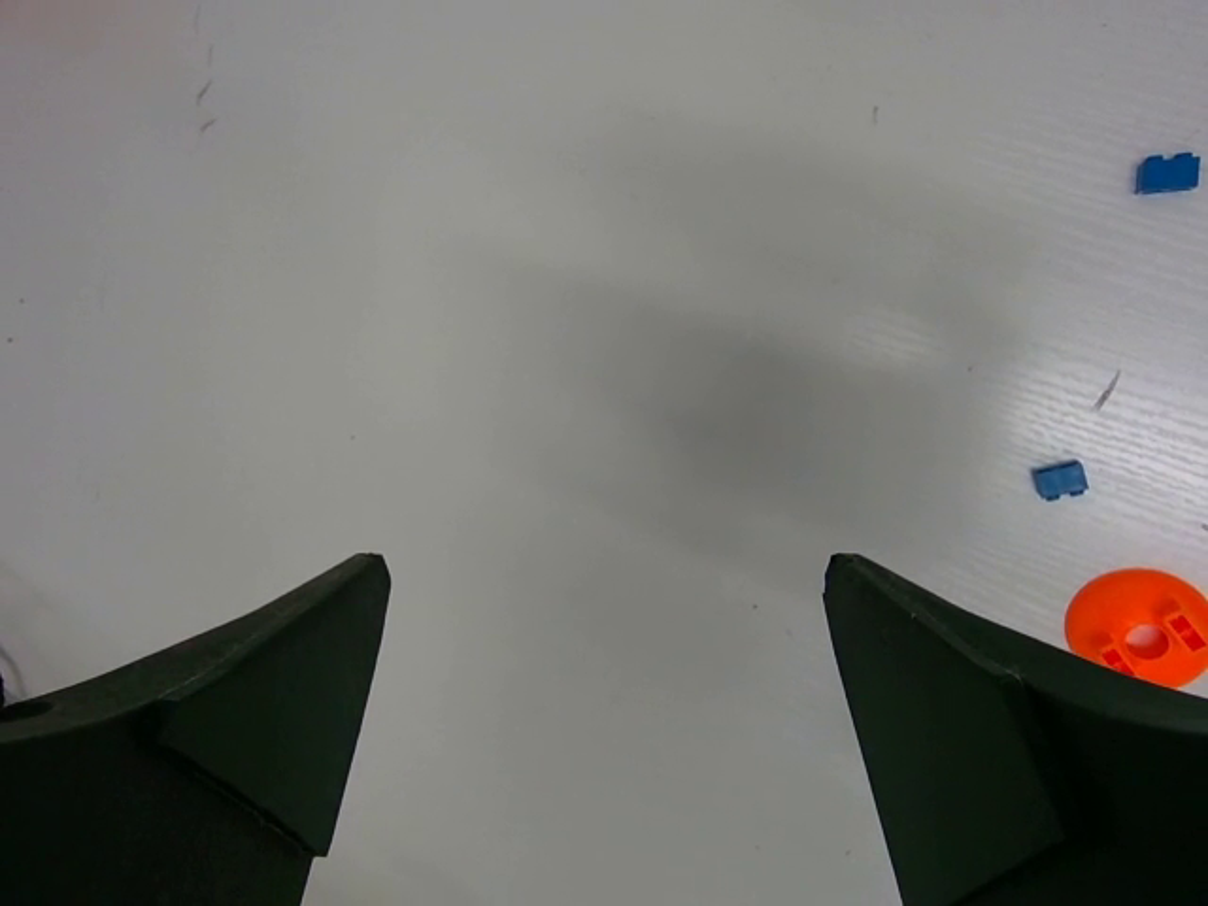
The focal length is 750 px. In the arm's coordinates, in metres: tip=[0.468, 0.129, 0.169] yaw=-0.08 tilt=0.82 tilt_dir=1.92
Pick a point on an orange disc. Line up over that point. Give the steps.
Orange disc: at (1135, 621)
Where the gripper would land: (782, 462)
Offset right in the image ≈ 0.130 m
Offset up in the image ≈ -0.053 m
Image right, in the arm's axes = (cos(yaw), sin(yaw)) = (cos(-0.08), sin(-0.08)) = (0.997, -0.080)
Image up, in the arm's axes = (-sin(yaw), cos(yaw)) = (0.080, 0.997)
Move = offset right × image right + offset up × image up = 0.130 × (0.997, -0.080) + (-0.053) × (0.080, 0.997) = (0.125, -0.063) m
Target = tip + move = (0.468, 0.129) + (0.125, -0.063) = (0.593, 0.066) m
Length of the move = √(0.125² + (-0.063)²) = 0.140 m
Lined up before moving (within 0.02 m)? 0.140 ≥ 0.02, so no
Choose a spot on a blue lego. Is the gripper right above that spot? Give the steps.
Blue lego: at (1063, 480)
Where the gripper would land: (782, 462)
Offset right in the image ≈ 0.103 m
Offset up in the image ≈ -0.002 m
Image right, in the arm's axes = (cos(yaw), sin(yaw)) = (cos(-0.08), sin(-0.08)) = (0.997, -0.080)
Image up, in the arm's axes = (-sin(yaw), cos(yaw)) = (0.080, 0.997)
Move = offset right × image right + offset up × image up = 0.103 × (0.997, -0.080) + (-0.002) × (0.080, 0.997) = (0.103, -0.010) m
Target = tip + move = (0.468, 0.129) + (0.103, -0.010) = (0.571, 0.119) m
Length of the move = √(0.103² + (-0.010)²) = 0.103 m
Lined up (within 0.02 m)? 0.103 ≥ 0.02, so no
